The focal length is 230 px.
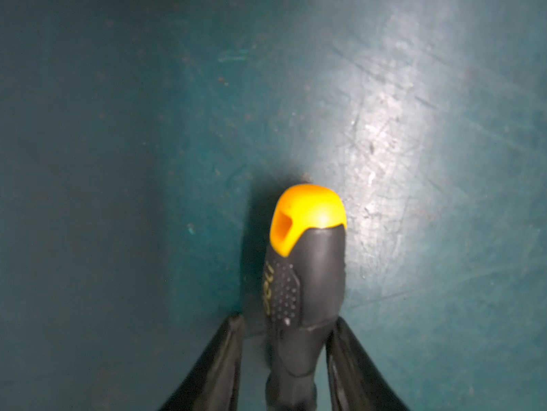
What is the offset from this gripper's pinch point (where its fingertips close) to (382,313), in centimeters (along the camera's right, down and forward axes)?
(4.3, -0.4, 0.4)

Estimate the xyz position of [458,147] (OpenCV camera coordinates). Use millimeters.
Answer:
(71, -21, 84)

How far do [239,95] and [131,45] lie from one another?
3.6 centimetres

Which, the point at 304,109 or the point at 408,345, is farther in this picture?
the point at 408,345

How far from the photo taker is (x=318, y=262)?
71 millimetres

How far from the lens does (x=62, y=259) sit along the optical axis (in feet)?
0.29

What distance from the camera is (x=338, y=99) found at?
78mm

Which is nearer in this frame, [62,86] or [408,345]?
[62,86]

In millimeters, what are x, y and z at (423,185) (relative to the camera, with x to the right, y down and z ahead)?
(59, -7, 87)

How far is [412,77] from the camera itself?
0.254 feet

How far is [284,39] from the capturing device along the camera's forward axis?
0.242 ft

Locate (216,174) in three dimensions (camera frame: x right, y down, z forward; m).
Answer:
(-0.020, -0.010, 0.084)

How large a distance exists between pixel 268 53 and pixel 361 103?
0.116ft

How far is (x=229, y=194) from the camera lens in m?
0.09

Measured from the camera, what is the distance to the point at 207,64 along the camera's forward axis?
2.96 inches

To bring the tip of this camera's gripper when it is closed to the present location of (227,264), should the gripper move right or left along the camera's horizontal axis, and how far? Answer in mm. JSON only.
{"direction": "left", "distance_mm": 23}

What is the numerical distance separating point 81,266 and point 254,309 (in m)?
0.07

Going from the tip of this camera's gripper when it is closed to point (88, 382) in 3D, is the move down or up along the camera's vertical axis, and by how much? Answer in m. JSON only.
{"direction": "down", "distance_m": 0.021}

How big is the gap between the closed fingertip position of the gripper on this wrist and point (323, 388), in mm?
38

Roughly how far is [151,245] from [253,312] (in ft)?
0.15

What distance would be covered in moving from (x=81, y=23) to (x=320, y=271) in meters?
0.10

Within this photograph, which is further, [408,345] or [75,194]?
[408,345]

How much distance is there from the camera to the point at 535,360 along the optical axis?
11.1 centimetres

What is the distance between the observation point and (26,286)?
0.301ft

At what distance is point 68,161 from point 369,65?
10.7 cm
